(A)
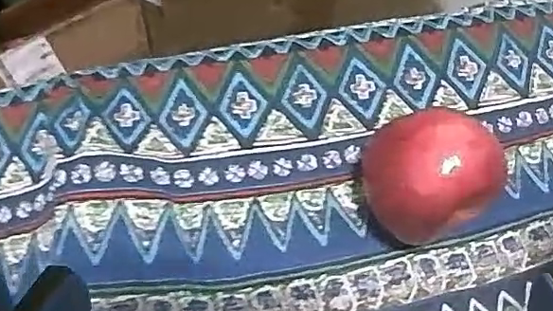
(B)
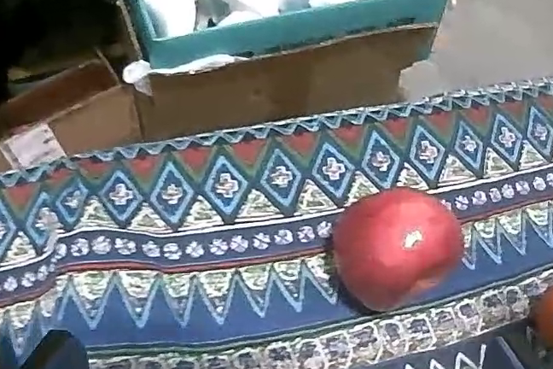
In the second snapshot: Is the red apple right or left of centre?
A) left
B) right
B
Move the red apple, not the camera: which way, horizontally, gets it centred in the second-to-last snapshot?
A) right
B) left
B
